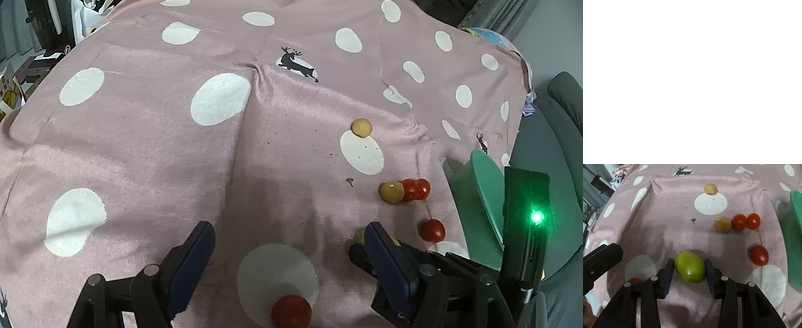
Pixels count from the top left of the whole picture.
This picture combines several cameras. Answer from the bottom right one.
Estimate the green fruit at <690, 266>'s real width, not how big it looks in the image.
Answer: 3.2 cm
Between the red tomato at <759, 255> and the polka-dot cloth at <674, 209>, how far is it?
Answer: 17.6 cm
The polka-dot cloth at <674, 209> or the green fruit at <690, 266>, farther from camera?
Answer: The polka-dot cloth
